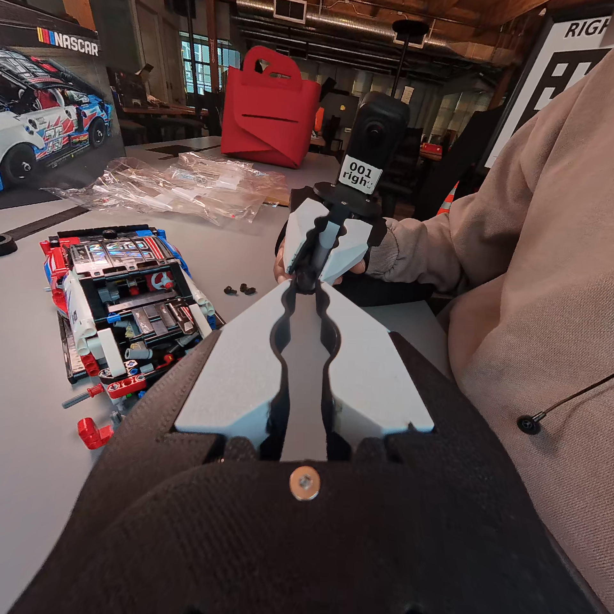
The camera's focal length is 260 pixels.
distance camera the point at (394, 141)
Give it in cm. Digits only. 22.7
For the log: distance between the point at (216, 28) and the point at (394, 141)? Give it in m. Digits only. 7.232
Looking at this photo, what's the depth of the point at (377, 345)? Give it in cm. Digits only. 9.0
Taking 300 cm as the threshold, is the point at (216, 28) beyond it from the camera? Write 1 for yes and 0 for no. 1
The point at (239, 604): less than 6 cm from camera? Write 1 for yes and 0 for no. 1
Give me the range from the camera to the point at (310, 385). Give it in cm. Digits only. 23.1
